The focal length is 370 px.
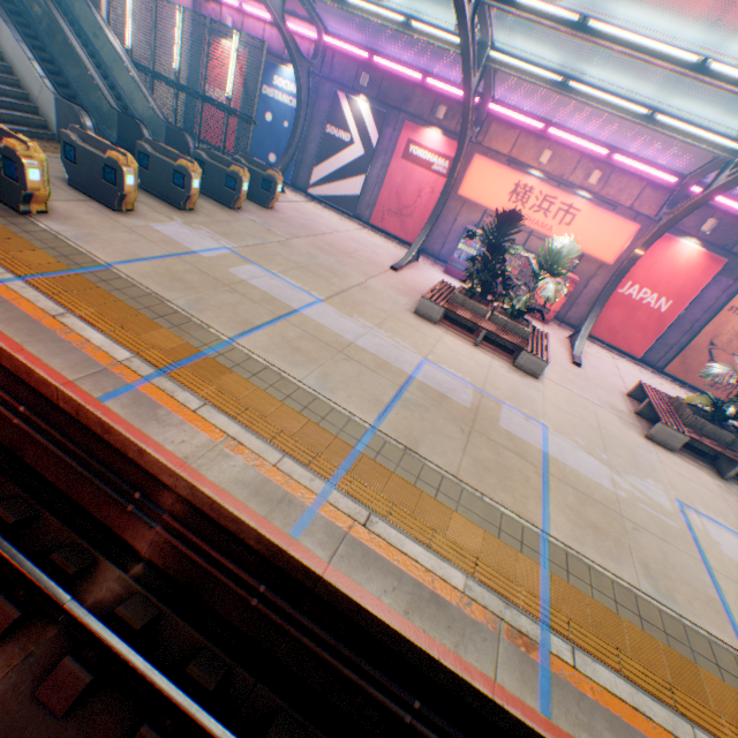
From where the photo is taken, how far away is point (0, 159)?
7148 mm

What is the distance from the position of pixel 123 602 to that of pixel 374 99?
59.8 feet

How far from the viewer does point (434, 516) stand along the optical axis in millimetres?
5098

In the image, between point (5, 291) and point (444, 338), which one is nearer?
point (5, 291)

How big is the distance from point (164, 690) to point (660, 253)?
698 inches

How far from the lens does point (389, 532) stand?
4641 millimetres

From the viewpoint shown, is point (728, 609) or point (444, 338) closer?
point (728, 609)

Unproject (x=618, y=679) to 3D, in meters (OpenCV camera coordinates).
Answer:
(2.82, 3.51, 4.17)

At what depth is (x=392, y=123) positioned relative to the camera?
1556cm

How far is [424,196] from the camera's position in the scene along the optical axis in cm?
1600

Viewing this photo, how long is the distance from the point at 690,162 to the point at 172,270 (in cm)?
1648

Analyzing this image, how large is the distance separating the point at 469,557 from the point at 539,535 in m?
1.46

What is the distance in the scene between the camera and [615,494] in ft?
23.3

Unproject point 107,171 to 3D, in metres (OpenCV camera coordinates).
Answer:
(-6.23, -4.72, 8.80)

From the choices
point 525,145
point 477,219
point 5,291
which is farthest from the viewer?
point 477,219

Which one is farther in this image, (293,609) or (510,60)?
(510,60)

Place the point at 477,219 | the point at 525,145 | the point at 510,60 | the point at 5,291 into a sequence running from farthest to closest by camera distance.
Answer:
1. the point at 477,219
2. the point at 525,145
3. the point at 510,60
4. the point at 5,291

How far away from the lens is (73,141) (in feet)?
29.0

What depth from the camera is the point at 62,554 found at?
4172 millimetres

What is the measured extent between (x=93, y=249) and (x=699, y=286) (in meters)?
18.6

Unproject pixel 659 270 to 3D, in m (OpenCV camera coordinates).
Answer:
(10.83, -3.68, 13.77)

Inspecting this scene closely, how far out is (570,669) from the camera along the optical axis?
4.08m

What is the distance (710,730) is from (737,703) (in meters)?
0.79
